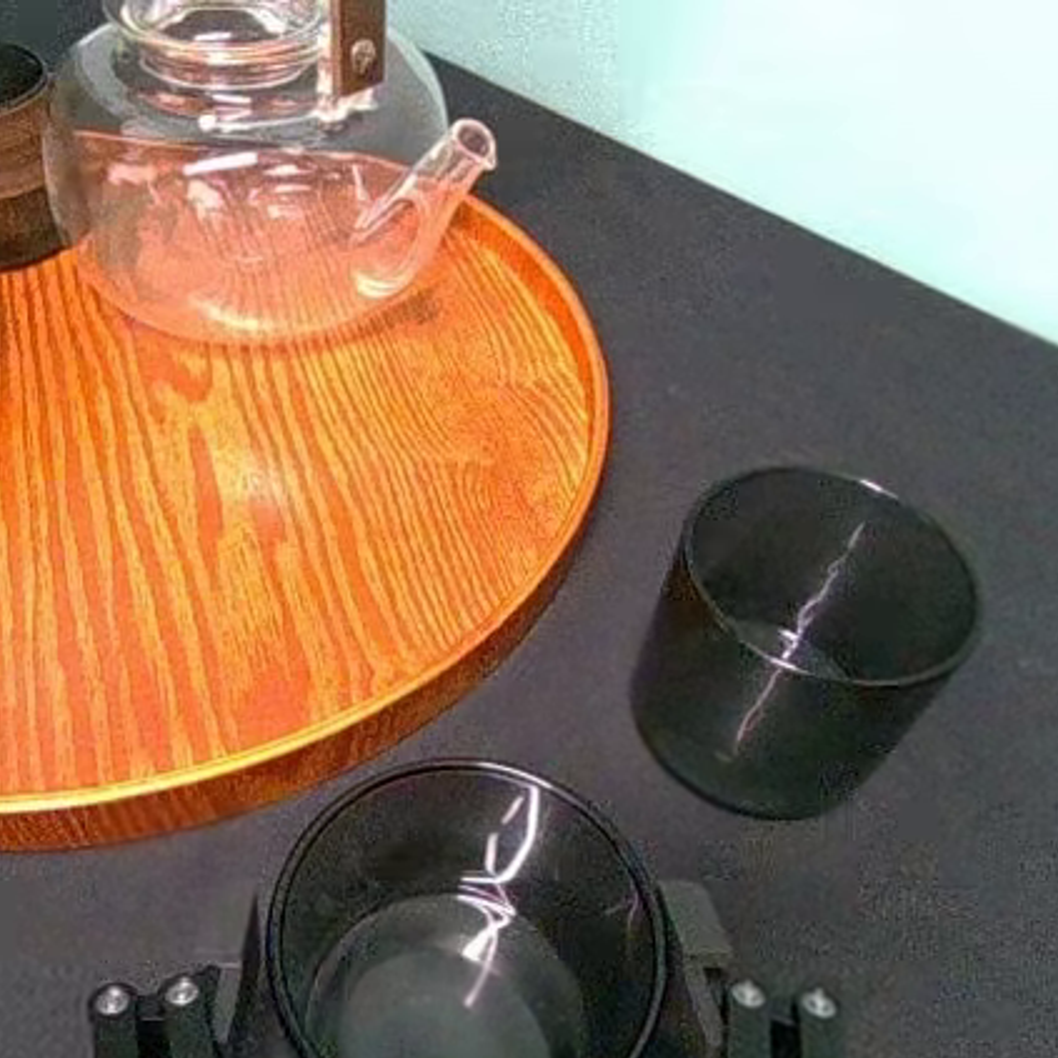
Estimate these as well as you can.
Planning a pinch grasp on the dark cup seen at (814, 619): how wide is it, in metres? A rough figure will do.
0.06 metres
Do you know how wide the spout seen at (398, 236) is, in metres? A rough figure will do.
0.02 metres
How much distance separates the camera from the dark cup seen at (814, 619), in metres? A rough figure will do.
0.26 metres
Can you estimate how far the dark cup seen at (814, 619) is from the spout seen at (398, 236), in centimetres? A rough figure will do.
17 centimetres
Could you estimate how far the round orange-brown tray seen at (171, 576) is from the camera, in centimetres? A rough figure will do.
28 centimetres
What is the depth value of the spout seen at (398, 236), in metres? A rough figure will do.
0.31 metres
